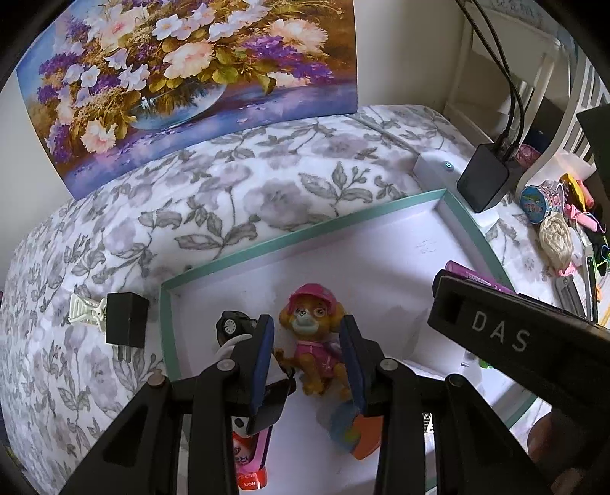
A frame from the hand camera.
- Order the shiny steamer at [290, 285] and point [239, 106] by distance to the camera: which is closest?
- I can't tell, because I don't see any shiny steamer.
- What's the z-distance of the white tray at [381, 267] from the camera?
- 7.8 in
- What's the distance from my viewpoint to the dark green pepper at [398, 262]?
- I can't spot any dark green pepper.
- What is the distance between the camera and point [379, 103]?
- 14.0 in
